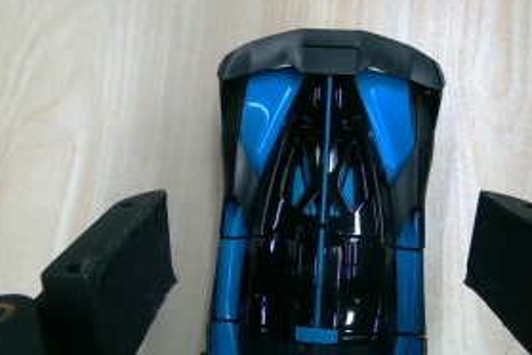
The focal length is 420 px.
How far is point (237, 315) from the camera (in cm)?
12.4
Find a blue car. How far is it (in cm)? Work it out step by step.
Pixel: (330, 92)
Opposite edges: (221, 220), (421, 230)
Span in the image = √((421 - 221)² + (230 - 220)²) = 200 px
Physical span ≈ 6.1 cm
Depth = focal length × physical span / span in the image = 420 × 6.1 / 200 = 12.8 cm
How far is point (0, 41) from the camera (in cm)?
16.9
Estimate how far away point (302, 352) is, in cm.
11.7
